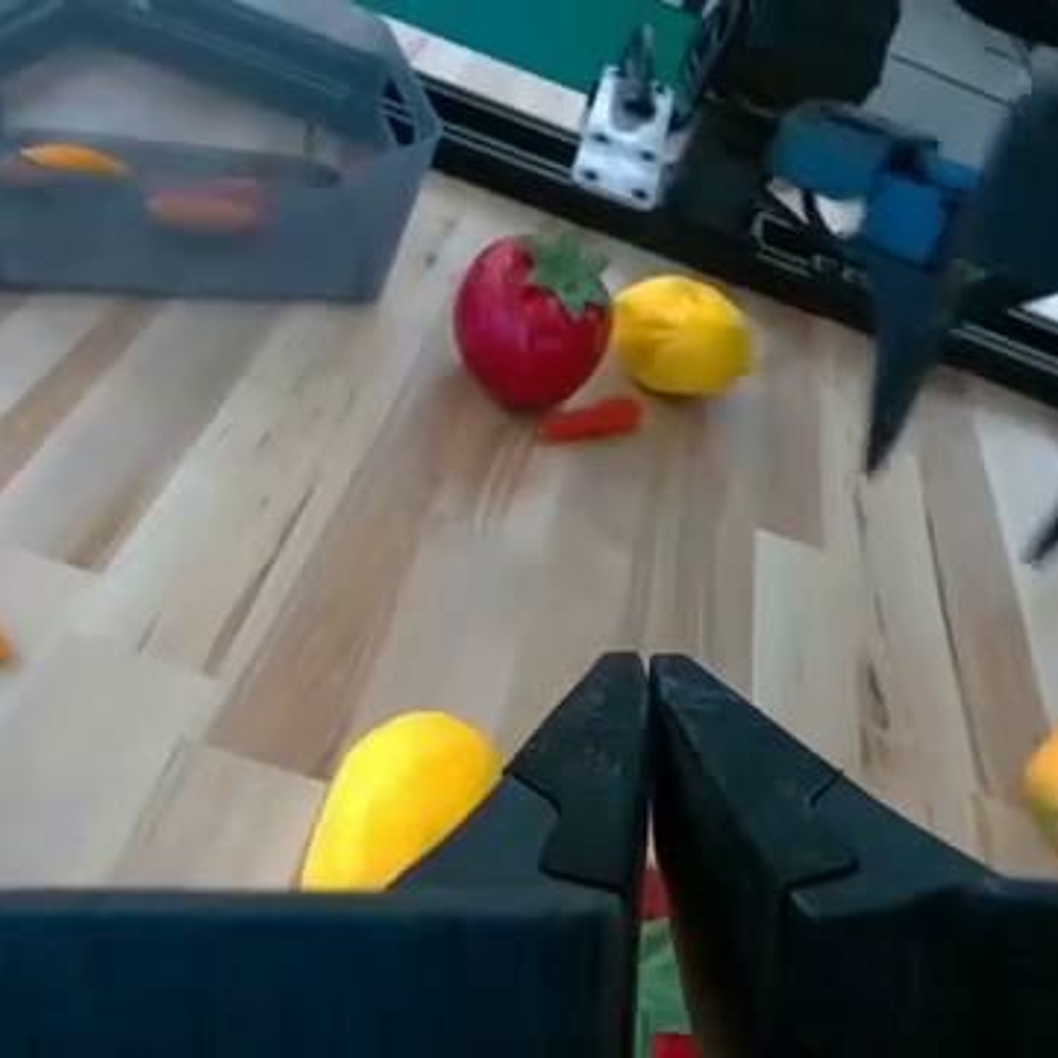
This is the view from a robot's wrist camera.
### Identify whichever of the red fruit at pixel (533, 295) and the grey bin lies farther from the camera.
grey bin

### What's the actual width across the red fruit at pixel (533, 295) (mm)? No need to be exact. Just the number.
63

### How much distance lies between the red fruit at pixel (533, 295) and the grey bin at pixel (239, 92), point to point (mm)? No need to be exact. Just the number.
254

